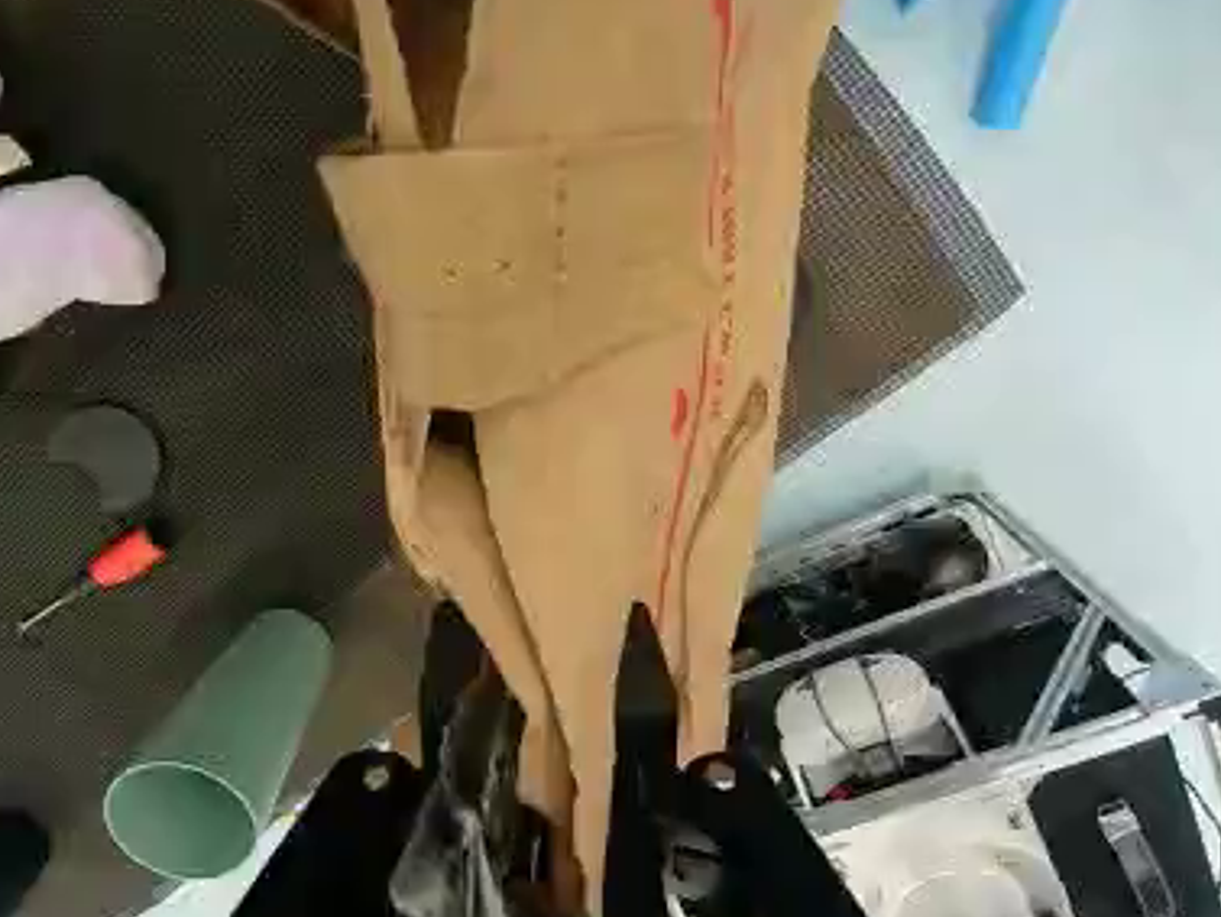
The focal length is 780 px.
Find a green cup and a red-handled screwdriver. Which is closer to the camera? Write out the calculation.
Green cup: pixel (173, 811), depth ~ 47.2 cm
Red-handled screwdriver: pixel (131, 558), depth ~ 55.2 cm
Comparison: 47.2 < 55.2
Closer: green cup
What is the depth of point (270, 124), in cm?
46.6
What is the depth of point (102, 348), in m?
0.523
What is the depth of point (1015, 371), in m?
1.092
